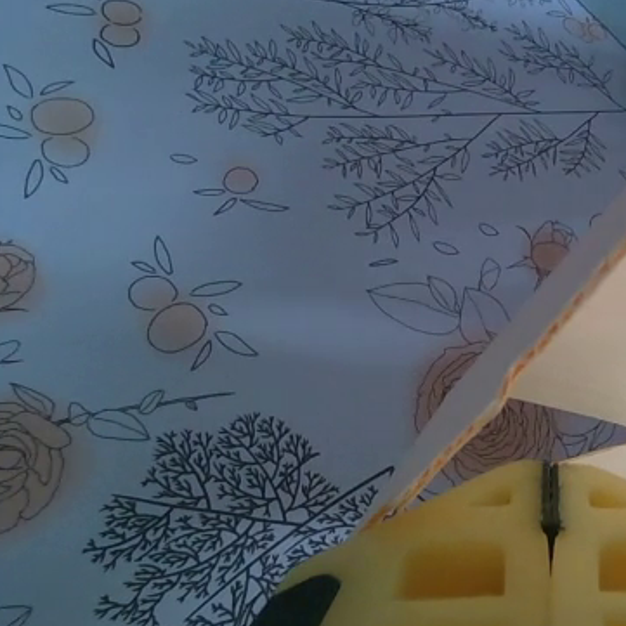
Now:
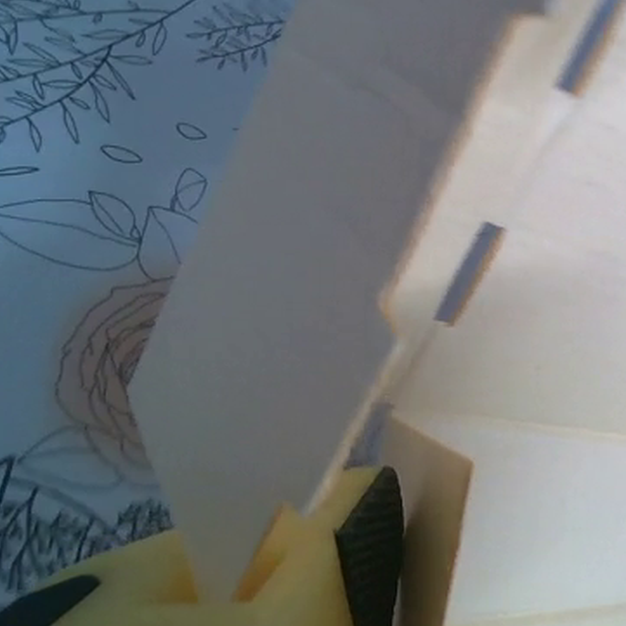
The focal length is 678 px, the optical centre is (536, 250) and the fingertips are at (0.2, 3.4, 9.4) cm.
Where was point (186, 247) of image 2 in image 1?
[489, 318]
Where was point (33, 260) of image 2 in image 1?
[397, 327]
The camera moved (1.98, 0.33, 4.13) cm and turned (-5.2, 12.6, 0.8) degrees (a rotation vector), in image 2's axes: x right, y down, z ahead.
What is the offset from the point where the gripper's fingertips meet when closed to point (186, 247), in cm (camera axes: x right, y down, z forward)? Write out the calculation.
Same point in image 1: (489, 318)
Lens distortion: small
With the camera's turn undone = (489, 318) rotated by (5.2, -12.6, -0.8) degrees = (335, 259)
Parallax in x = 335 - 186 = 149 px
Pixels from centre = 335 - 536 = -201 px
Depth = (focal length * move right - pixels from centre * move ahead) / parallax = (678 * 1.98 - (-201) * 4.13) / 149 = (1342.44 - (-830.13)) / 149 = 2172.57 / 149 = 14.6 cm
Right of the camera = (x - centre x) * depth / focal length = (186 - 536) * 14.6 / 678 = -7.5 cm
Down from the camera = (y - centre y) * depth / focal length = (247 - 250) * 14.6 / 678 = -0.1 cm
Offset = (right, down, depth) - fingertips = (-7.5, -0.1, 14.6) - (0.2, 3.4, 9.4) = (-7.7, -3.5, 5.2) cm
If I closed now, would that point be between the fingertips? no
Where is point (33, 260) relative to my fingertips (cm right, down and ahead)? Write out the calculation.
Same point in image 1: (397, 327)
Lens distortion: small
With the camera's turn undone = (397, 327) rotated by (5.2, -12.6, -0.8) degrees = (234, 271)
Parallax in x = 234 - 33 = 201 px
Pixels from centre = 234 - 536 = -302 px
Depth = (focal length * move right - pixels from centre * move ahead) / parallax = (678 * 1.98 - (-302) * 4.13) / 201 = (1342.44 - (-1247.26)) / 201 = 2589.7 / 201 = 12.9 cm
Right of the camera = (x - centre x) * depth / focal length = (33 - 536) * 12.9 / 678 = -9.6 cm
Down from the camera = (y - centre y) * depth / focal length = (260 - 250) * 12.9 / 678 = 0.2 cm
Offset = (right, down, depth) - fingertips = (-9.6, 0.2, 12.9) - (0.2, 3.4, 9.4) = (-9.8, -3.2, 3.5) cm
If I closed now, would that point be between the fingertips? no
